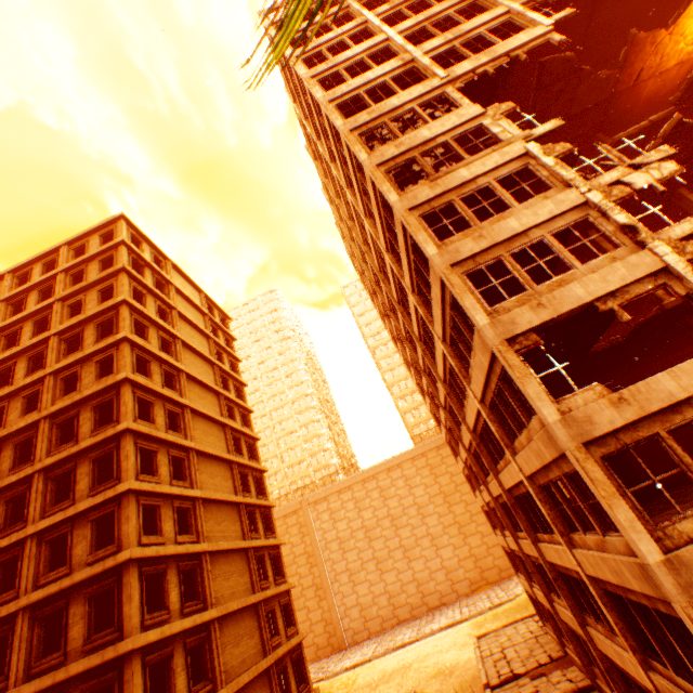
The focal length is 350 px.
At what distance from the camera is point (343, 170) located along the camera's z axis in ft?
66.3

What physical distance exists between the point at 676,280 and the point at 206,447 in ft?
80.0

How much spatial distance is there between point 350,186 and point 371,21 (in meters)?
8.90

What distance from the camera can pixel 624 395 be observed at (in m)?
8.02

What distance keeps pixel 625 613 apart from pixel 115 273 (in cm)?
3021

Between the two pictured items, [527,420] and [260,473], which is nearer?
[527,420]

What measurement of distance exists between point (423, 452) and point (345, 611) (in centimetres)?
2288

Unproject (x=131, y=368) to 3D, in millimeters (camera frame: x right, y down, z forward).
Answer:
(-12445, 1285, 20062)

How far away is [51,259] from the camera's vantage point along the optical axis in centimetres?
2684

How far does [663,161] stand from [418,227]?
25.3 ft

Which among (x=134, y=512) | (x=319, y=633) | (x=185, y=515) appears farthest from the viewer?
(x=319, y=633)

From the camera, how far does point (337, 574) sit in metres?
47.1

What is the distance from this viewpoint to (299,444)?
218 ft

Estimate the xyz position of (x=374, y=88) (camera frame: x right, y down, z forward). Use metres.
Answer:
(1.34, -12.54, 16.83)

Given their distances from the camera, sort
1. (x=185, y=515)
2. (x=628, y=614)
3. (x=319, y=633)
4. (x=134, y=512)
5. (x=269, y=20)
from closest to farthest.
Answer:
(x=628, y=614)
(x=134, y=512)
(x=185, y=515)
(x=269, y=20)
(x=319, y=633)

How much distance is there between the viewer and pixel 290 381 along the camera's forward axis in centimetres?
7338

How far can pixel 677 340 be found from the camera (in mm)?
18922

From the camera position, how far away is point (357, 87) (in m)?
16.9

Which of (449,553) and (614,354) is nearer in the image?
(614,354)

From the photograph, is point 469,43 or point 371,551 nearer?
point 469,43

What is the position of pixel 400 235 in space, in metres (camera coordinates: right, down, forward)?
(2.13, -4.40, 13.75)

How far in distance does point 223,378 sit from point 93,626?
64.5 feet

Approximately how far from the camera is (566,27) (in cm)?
1841
